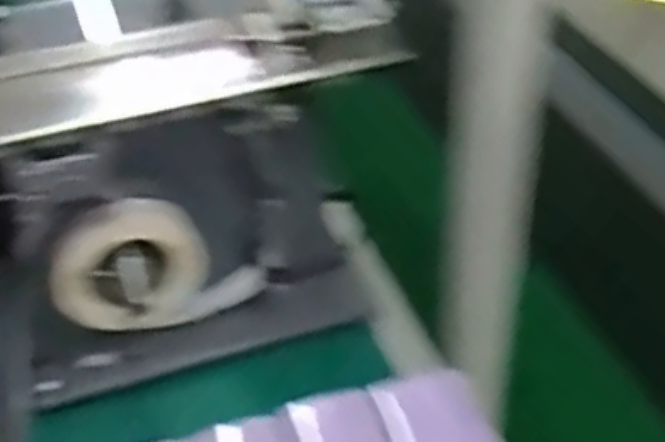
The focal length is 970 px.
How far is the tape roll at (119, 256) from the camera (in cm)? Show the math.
Opposite edges: (48, 261), (211, 261)
Real size ~ 14.8 cm
Apparent size = 211 - 48 = 163 px
Distance = focal length * real size / apparent size = 970 * 14.8 / 163 = 88.1 cm
